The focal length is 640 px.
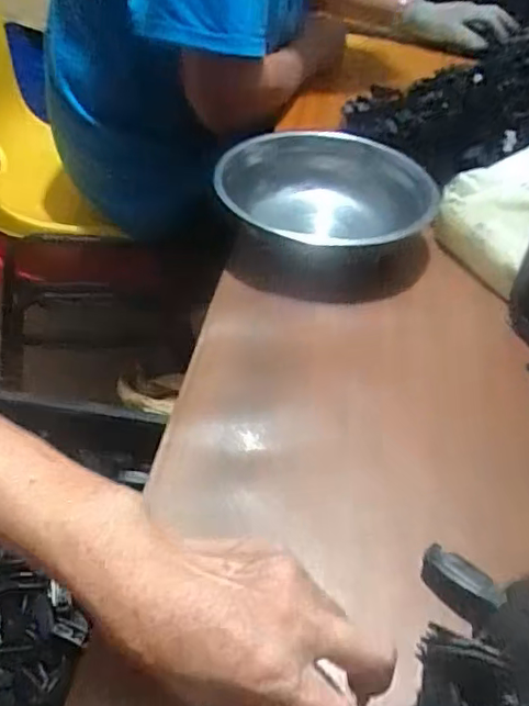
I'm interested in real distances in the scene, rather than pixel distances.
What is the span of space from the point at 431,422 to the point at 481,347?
0.105 metres

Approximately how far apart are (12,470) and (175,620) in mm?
100

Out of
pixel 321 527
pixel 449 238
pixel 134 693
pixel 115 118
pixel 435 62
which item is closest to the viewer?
pixel 134 693

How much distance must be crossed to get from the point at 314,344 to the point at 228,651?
12.01 inches

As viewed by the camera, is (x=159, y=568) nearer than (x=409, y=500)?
Yes

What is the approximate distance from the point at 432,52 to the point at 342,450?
0.991 metres

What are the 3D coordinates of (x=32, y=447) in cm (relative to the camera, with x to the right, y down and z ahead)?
(-11.2, 4.6, 30.9)

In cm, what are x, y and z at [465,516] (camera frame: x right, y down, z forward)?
(13.0, 10.6, 41.7)

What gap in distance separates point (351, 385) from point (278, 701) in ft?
0.886

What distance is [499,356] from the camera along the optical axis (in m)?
0.536

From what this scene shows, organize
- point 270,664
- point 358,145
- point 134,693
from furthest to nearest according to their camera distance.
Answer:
point 358,145 > point 134,693 > point 270,664

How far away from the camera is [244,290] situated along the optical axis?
1.892ft

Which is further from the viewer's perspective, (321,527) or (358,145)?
(358,145)

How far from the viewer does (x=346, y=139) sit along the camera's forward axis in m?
0.705

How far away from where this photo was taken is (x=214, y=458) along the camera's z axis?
433mm

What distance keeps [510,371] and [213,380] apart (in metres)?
0.241

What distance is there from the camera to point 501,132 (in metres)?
0.747

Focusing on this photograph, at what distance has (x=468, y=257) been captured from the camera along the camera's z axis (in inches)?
23.34

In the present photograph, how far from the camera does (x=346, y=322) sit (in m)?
0.556

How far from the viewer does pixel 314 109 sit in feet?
3.007

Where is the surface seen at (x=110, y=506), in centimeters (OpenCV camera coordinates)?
(-7.0, 7.0, 29.1)

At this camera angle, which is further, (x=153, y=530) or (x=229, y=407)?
(x=229, y=407)

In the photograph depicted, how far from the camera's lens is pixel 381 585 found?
376mm
